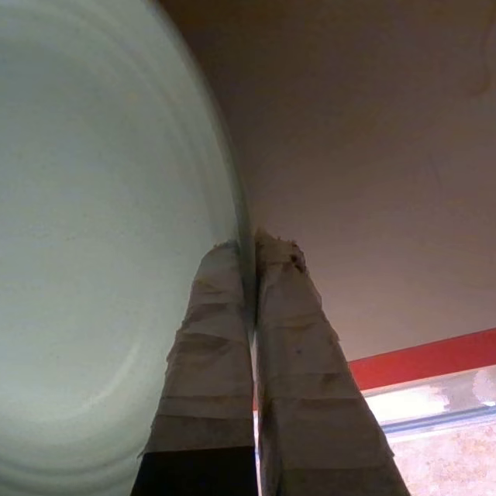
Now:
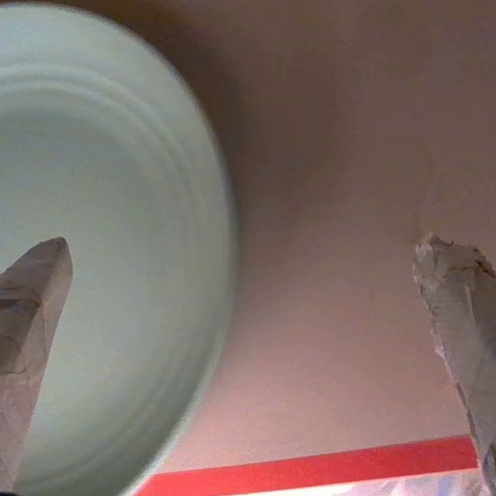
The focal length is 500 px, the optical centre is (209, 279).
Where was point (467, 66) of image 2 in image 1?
out of view
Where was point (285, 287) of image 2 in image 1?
[328, 171]
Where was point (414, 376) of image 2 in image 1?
[490, 253]
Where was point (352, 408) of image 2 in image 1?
[419, 298]
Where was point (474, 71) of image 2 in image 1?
out of view
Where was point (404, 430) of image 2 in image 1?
[482, 315]
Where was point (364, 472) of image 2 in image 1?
[438, 365]
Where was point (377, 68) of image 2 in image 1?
out of view
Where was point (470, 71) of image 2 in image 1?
out of view
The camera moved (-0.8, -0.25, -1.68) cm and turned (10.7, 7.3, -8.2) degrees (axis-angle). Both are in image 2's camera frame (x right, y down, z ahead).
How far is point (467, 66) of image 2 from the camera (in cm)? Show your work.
In image 1: out of view, so can't triangulate
Estimated depth ≈ 16.7 cm
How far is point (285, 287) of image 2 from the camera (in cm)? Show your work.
In image 1: (328, 171)
Lens distortion: small
Without the rotation = (328, 171) rotated by (-10.7, -7.3, 8.2) degrees = (268, 280)
Parallax in x = 268 − 285 = -17 px
Pixels from centre = 268 − 209 = 59 px
Depth = (focal length × move right − pixels from centre × move ahead) / parallax = (500 × (-0.8) − 59 × (-1.68)) / (-17) = (-400 − (-99.12)) / (-17) = -300.88 / (-17) = 17.7 cm
